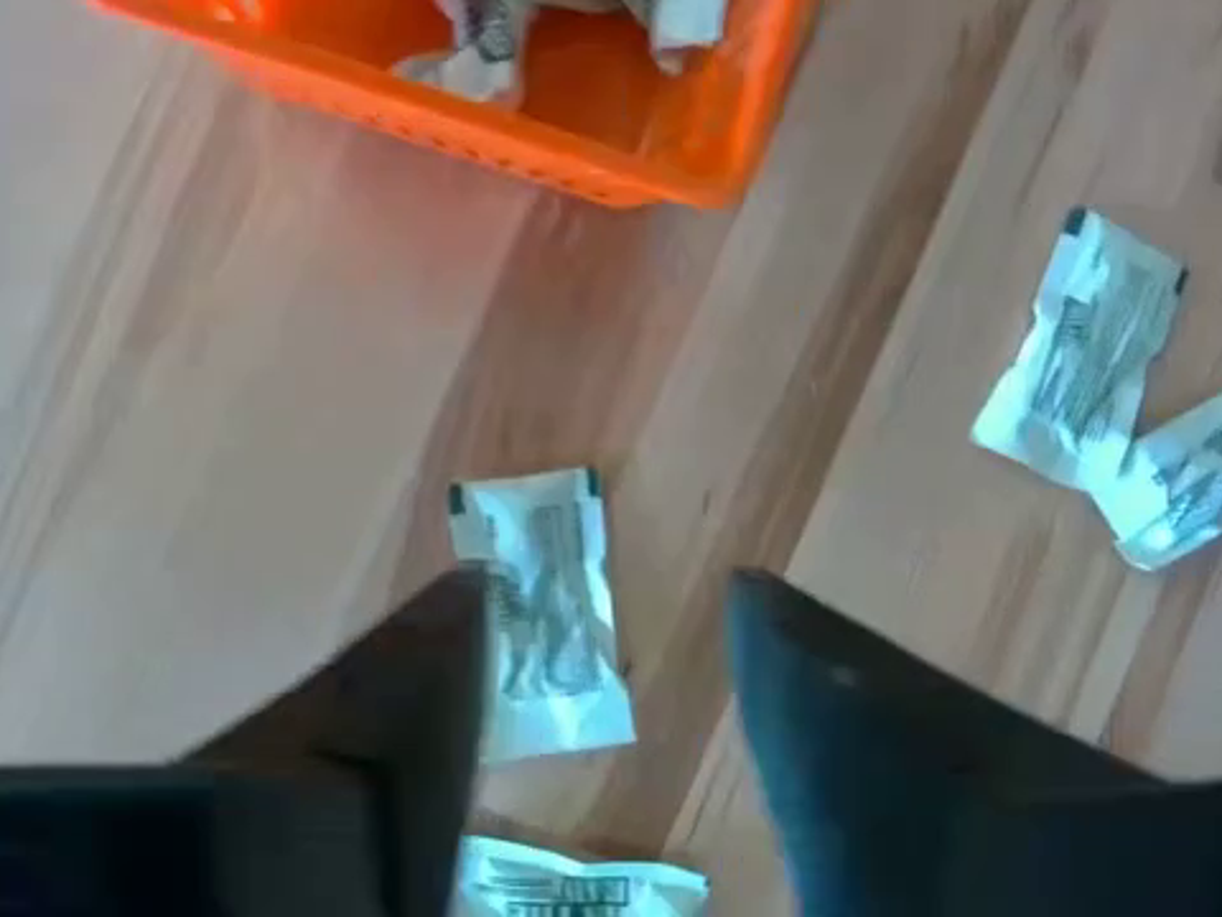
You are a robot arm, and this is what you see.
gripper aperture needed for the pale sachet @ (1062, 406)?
Best guess: 1.2 in.
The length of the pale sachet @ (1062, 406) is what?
Estimated 2.4 in.
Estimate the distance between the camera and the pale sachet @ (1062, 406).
It's 7.6 in away.
